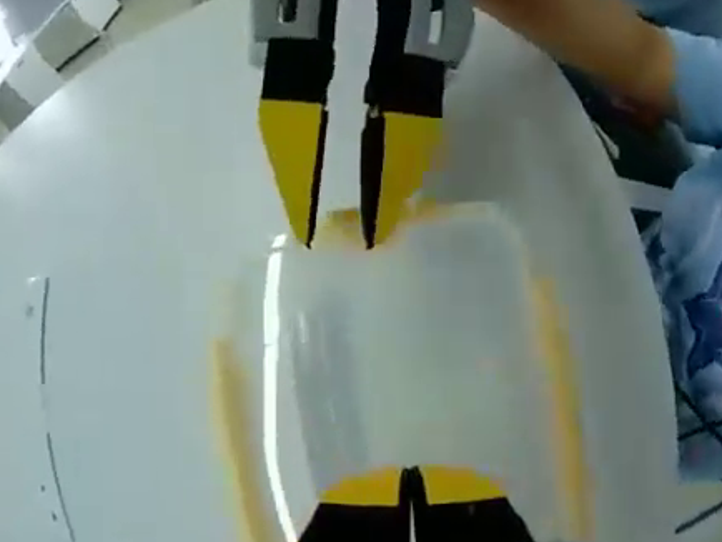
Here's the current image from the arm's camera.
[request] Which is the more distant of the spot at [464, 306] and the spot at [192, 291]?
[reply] spot at [192, 291]
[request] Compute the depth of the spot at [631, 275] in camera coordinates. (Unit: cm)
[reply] 19.5
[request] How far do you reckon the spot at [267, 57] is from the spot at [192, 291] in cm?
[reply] 18.8
